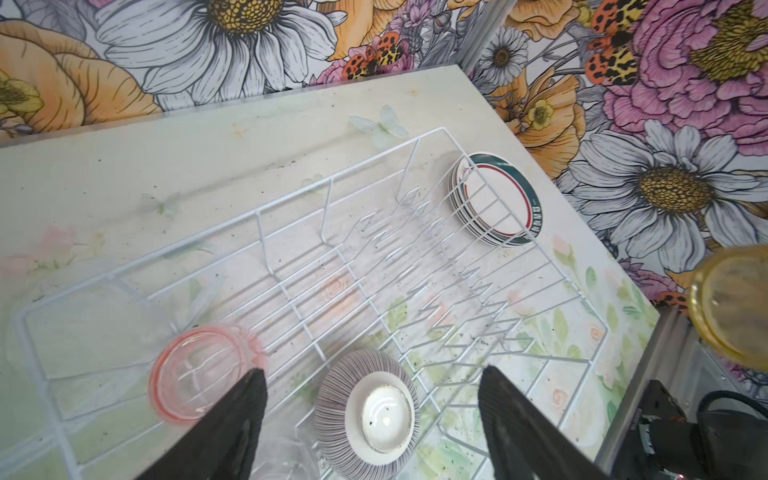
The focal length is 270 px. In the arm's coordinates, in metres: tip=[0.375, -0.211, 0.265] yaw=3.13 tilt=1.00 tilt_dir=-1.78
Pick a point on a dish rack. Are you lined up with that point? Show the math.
Dish rack: pixel (358, 265)
Where the gripper would land if lowered straight down: (306, 389)
Error right in the image ≈ 0.055 m
Error up in the image ≈ 0.145 m
Image right, in the arm's axes = (cos(yaw), sin(yaw)) = (cos(3.13), sin(3.13)) = (-1.000, 0.012)
Image up, in the arm's axes = (-sin(yaw), cos(yaw)) = (-0.012, -1.000)
Move = error right * image right + error up * image up = 0.055 * (-1.000, 0.012) + 0.145 * (-0.012, -1.000) = (-0.057, -0.144) m
Goal = tip + move = (0.375, -0.211) + (-0.057, -0.144) = (0.318, -0.355) m
Distance to move = sqrt((-0.057)^2 + (-0.144)^2) = 0.155 m
Lined up (within 0.02 m)? 0.155 >= 0.02, so no
